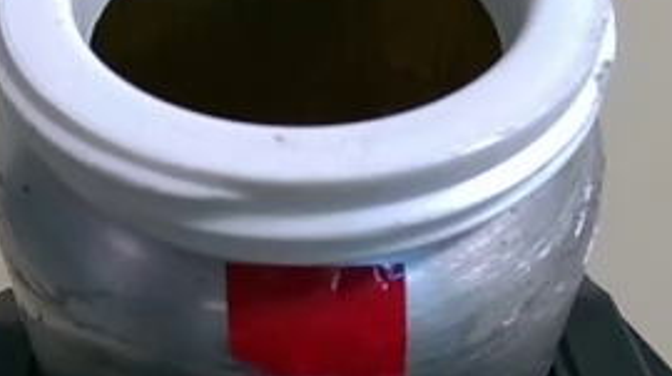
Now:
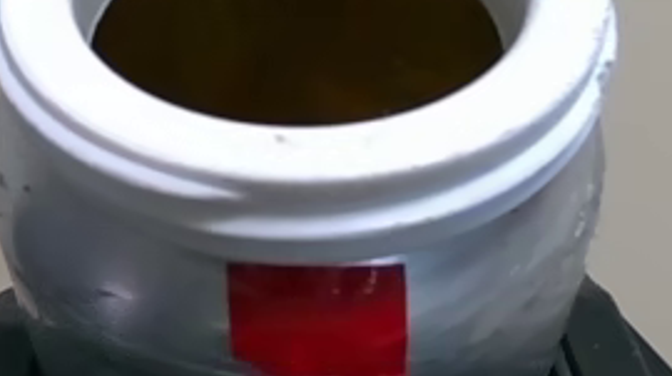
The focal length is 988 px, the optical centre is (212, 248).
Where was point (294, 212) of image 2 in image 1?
moved
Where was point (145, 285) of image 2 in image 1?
moved
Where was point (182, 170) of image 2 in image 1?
moved
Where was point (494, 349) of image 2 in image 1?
on the gripper
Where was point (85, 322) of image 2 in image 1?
on the gripper
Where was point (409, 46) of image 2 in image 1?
on the gripper
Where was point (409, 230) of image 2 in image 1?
moved
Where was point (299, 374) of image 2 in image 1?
on the gripper
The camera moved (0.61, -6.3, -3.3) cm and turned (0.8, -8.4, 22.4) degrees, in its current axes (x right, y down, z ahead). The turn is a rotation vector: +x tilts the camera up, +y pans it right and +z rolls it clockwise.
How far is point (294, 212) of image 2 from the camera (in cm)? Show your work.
Match in image 1: it moved, so can't triangulate
Estimated depth ≈ 6.3 cm
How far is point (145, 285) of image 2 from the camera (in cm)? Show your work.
Match in image 1: it moved, so can't triangulate
Estimated depth ≈ 7.0 cm
